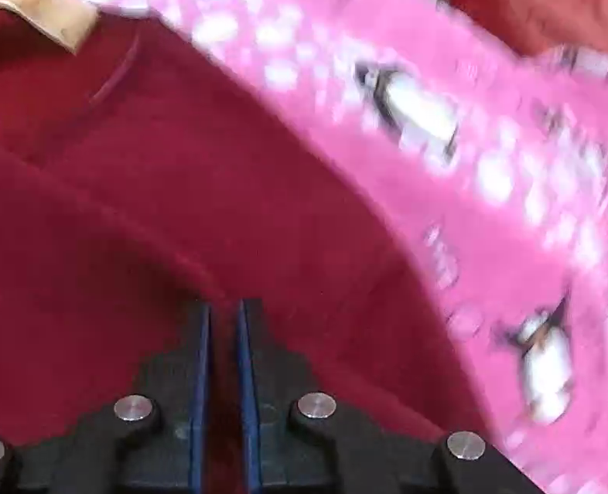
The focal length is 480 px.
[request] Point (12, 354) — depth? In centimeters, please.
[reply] The camera is 10.9 cm from point (12, 354).
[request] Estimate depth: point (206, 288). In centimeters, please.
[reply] Close to 12.2 cm.
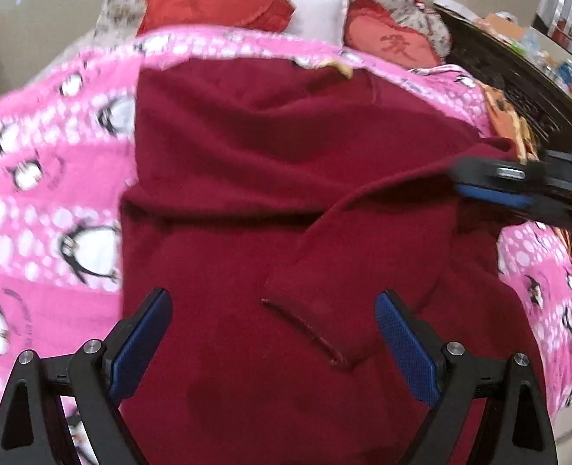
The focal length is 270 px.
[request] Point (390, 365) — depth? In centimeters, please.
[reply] The camera is 15.0 cm from point (390, 365).
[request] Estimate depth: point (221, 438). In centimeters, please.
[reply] Close to 11.3 cm.
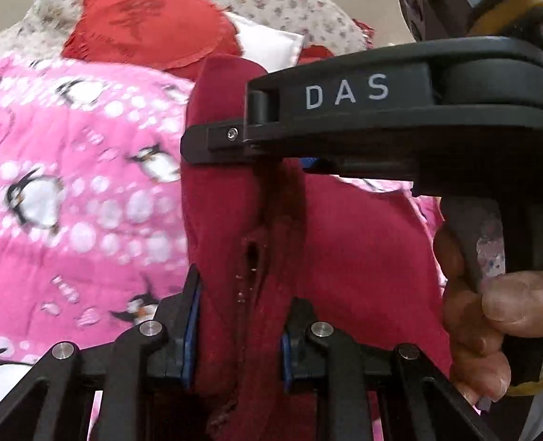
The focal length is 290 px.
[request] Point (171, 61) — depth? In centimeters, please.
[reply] The camera is 52.7 cm from point (171, 61).
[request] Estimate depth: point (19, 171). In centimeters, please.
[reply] Close to 16.9 cm.
